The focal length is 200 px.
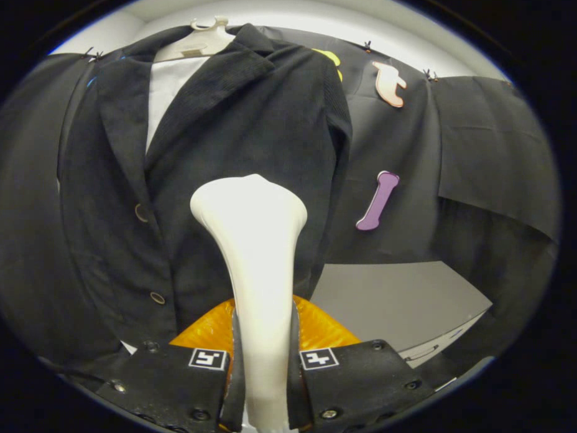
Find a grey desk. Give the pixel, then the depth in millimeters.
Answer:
[400,302], 338 millimeters

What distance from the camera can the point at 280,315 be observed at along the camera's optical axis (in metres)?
0.105

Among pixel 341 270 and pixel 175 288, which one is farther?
pixel 341 270

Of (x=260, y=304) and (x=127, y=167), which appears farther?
(x=127, y=167)

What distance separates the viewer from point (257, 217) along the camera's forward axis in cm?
13.4

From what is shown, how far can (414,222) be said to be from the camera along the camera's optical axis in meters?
0.826

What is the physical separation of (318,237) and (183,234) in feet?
0.498

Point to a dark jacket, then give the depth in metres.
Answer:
(238, 134), 0.183 metres

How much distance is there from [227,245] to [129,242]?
15.2 cm

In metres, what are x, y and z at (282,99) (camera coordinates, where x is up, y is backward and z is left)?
(0.150, -0.187, 0.003)

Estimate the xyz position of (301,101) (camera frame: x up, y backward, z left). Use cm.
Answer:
(15.0, -19.3, -1.9)

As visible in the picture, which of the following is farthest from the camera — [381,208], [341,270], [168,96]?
[381,208]

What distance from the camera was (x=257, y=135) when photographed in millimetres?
188

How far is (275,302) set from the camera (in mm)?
109

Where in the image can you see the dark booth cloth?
(20, 227)

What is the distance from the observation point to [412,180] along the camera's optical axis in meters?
0.788

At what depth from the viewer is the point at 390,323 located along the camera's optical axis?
27.5 centimetres

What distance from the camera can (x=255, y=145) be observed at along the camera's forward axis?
0.623ft

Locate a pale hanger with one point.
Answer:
(194, 45)

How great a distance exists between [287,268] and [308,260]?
11.0 cm

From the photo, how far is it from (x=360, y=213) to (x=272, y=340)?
2.576ft

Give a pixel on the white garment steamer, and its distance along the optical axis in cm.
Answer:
[253,252], 12.2 cm
